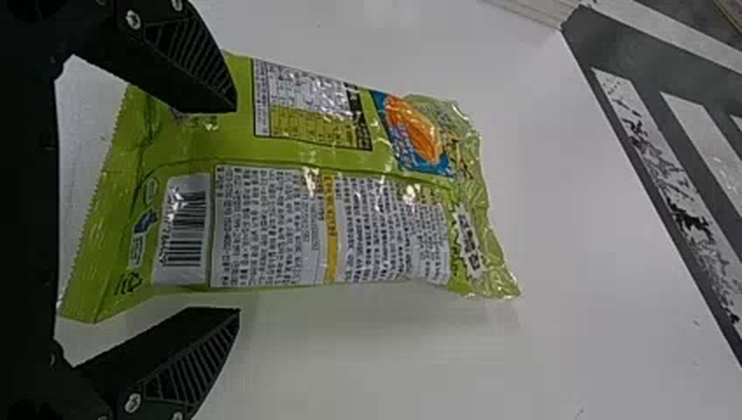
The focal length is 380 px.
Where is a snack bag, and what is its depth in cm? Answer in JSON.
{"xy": [310, 189], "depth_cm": 18.5}
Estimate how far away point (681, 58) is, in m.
3.346
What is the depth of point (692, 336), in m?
0.333
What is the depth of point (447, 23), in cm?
43.3
